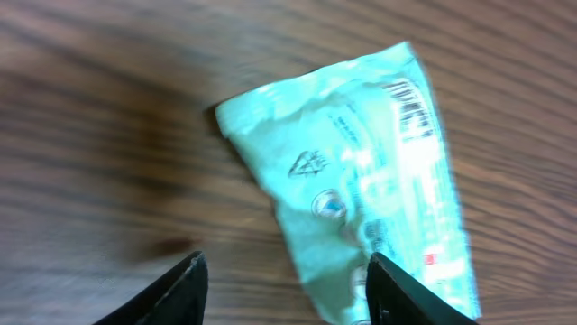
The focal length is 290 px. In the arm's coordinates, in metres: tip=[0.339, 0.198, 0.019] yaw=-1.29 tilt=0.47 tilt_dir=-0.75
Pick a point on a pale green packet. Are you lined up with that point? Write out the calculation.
Pale green packet: at (334, 131)
Going straight down, the gripper lands at: (261, 237)
Gap right in the picture ≈ 0.026 m
Gap up in the picture ≈ 0.042 m
Picture right, in the arm's axes = (cos(yaw), sin(yaw)) = (cos(-1.29), sin(-1.29)) = (0.277, -0.961)
Picture up, in the arm's axes = (-sin(yaw), cos(yaw)) = (0.961, 0.277)
Move = gap right × picture right + gap up × picture up = 0.026 × (0.277, -0.961) + 0.042 × (0.961, 0.277) = (0.048, -0.013) m
Target = tip + move = (0.339, 0.198) + (0.048, -0.013) = (0.387, 0.185) m
Length of the move = √(0.048² + (-0.013)²) = 0.050 m
Lined up (within 0.02 m)? 0.050 ≥ 0.02, so no
